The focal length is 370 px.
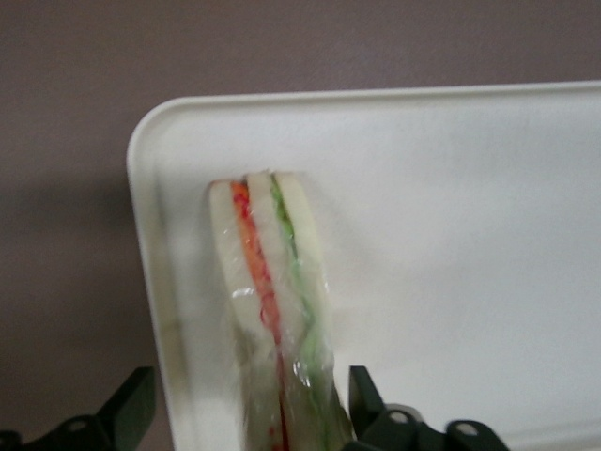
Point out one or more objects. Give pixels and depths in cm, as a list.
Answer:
- sandwich [278, 318]: 14.8 cm

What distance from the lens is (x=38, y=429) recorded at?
225mm

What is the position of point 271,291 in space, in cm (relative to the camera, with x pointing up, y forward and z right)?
(-2.6, 15.7, -1.3)

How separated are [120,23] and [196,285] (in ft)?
0.48

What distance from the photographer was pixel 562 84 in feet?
0.73

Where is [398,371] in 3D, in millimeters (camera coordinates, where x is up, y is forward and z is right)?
(-97, 250, 66)

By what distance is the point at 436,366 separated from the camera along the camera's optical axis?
253 millimetres

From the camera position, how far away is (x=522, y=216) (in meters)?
0.24

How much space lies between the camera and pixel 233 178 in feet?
0.68

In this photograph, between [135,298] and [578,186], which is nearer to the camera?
[135,298]

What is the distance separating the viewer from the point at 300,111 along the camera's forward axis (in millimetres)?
205

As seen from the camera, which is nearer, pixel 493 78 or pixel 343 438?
pixel 343 438

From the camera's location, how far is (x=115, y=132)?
0.20m

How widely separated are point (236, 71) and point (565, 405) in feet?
1.09

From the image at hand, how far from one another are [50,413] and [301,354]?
0.621 feet

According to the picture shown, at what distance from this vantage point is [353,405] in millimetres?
137

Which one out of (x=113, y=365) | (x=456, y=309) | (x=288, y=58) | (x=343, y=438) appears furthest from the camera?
(x=456, y=309)

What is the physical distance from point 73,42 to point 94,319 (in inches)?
6.00
